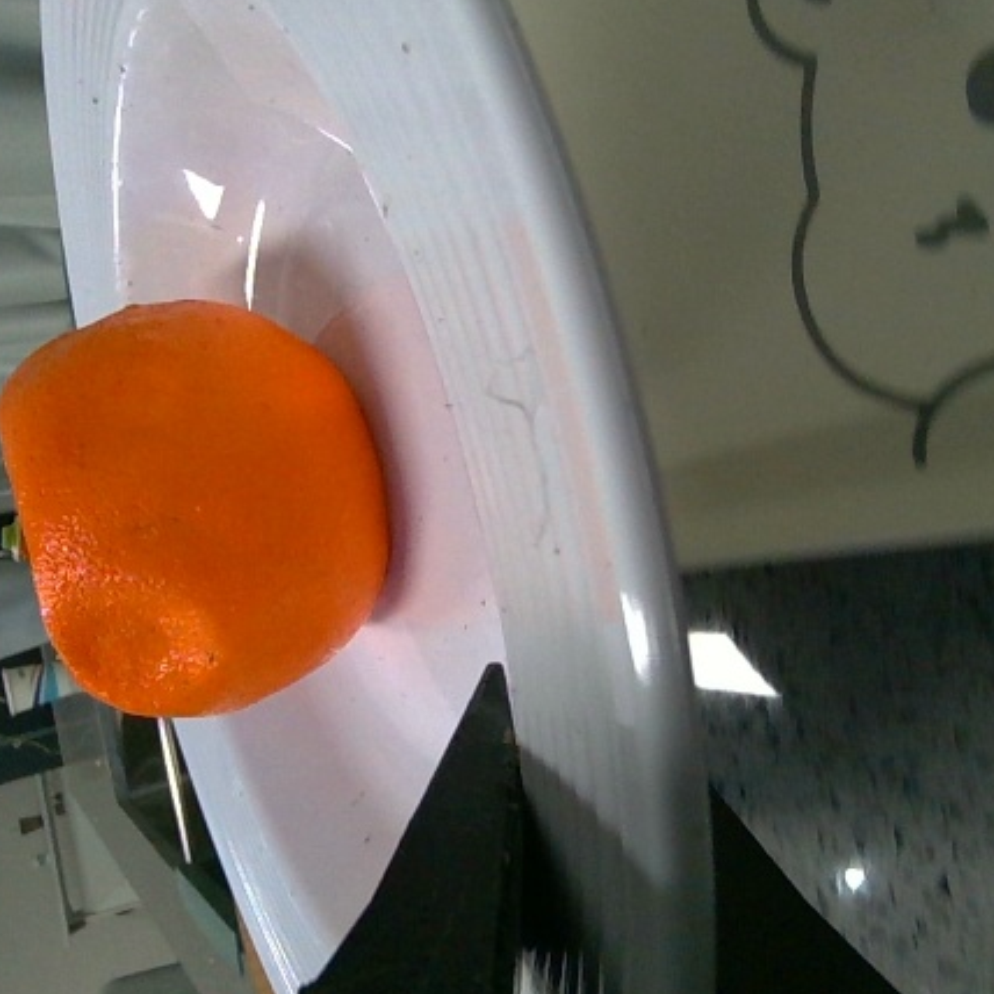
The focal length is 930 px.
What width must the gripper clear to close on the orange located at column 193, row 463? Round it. 6 centimeters
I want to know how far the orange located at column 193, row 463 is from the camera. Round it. 14 centimeters
